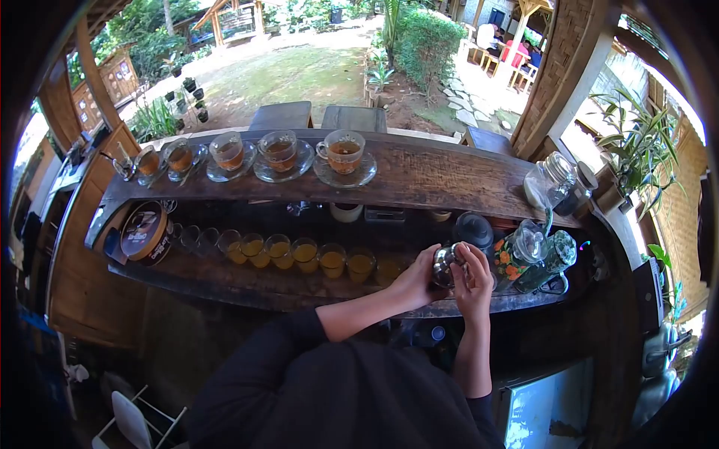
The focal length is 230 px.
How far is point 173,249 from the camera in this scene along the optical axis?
502mm

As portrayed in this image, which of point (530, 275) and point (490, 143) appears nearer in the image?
point (530, 275)

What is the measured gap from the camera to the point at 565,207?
1.582 ft

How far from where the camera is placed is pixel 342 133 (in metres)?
0.459

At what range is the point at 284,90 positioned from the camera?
3.192 m

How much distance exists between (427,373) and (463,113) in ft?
10.232

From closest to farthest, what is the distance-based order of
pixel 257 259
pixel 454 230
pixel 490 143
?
pixel 454 230 → pixel 257 259 → pixel 490 143

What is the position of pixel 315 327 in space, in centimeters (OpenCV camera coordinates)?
(-7.7, 15.5, 34.0)

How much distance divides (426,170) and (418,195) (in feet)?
0.272

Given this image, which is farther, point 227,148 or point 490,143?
point 490,143

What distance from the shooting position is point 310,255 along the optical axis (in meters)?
0.493

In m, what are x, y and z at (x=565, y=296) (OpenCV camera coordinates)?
(0.715, 0.235, 0.554)

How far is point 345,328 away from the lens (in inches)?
13.49

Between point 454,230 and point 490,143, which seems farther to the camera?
point 490,143

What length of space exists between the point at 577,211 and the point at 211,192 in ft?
3.373

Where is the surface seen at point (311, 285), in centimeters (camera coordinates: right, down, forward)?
(-12.0, 12.9, 51.7)

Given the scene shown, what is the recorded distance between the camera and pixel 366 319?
356 millimetres

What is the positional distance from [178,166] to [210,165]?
94 millimetres

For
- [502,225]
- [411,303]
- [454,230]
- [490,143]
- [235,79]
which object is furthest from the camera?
[235,79]

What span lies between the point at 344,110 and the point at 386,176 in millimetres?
760

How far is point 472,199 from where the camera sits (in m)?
0.496

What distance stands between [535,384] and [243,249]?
0.910 m

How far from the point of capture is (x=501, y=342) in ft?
3.115
